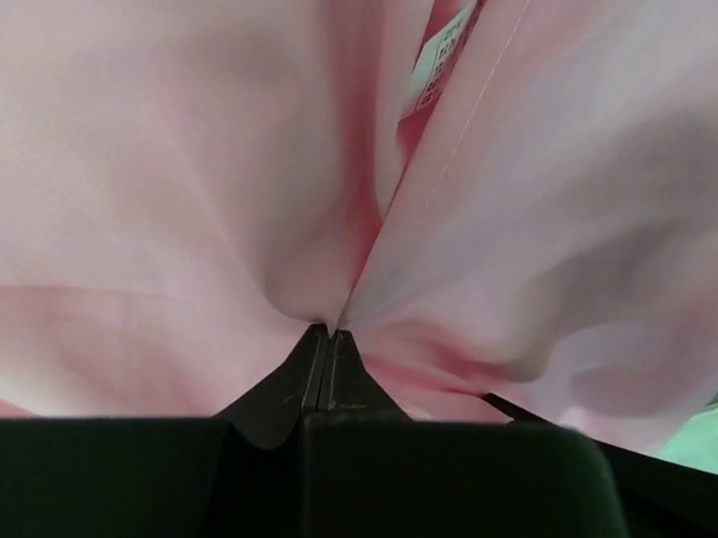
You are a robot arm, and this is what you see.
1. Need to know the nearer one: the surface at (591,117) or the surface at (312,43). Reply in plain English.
Between the surface at (591,117) and the surface at (312,43), the one more in the foreground is the surface at (312,43).
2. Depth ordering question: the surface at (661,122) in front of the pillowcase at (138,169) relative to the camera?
no
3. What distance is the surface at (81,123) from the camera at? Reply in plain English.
The distance between the camera and the surface at (81,123) comes out to 4.7 inches.
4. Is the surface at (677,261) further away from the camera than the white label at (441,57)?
yes
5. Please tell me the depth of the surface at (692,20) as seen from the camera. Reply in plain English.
Along the camera's viewing axis, the surface at (692,20) is 5.7 inches out.
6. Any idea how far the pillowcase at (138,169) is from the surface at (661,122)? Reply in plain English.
The 3D distance between the pillowcase at (138,169) and the surface at (661,122) comes to 6.6 inches.
